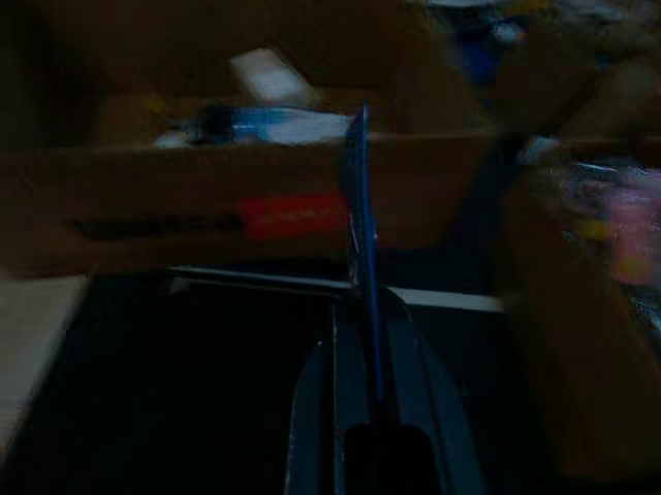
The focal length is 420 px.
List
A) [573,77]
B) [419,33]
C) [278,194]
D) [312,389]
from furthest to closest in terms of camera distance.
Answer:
[573,77], [419,33], [278,194], [312,389]

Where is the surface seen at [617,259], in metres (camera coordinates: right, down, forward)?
(0.359, 0.022, 0.525)

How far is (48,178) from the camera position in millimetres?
265

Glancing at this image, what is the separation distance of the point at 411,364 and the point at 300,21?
52.1 centimetres

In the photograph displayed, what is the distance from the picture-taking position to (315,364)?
7.7 cm

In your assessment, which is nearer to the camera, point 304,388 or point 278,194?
point 304,388

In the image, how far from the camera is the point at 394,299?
0.296 ft

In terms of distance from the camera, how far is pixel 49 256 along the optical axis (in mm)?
339

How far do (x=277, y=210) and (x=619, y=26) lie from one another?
951 mm

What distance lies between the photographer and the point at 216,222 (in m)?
0.332

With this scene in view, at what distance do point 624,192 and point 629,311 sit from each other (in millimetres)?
149

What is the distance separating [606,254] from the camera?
534 mm

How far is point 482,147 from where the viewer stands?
312mm

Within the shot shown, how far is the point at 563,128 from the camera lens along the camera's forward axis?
94.8 centimetres

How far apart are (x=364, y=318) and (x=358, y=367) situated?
0.013m

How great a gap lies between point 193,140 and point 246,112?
0.217 ft

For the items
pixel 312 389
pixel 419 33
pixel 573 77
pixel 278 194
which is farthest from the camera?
pixel 573 77

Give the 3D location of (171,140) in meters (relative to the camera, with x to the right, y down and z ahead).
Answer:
(-0.186, -0.119, 0.496)

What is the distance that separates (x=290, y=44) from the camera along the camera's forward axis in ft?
1.733

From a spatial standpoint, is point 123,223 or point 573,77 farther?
point 573,77

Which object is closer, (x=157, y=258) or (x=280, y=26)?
(x=157, y=258)

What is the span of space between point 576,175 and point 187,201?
1.680 feet

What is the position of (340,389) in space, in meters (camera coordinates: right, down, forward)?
(0.002, 0.025, 0.071)
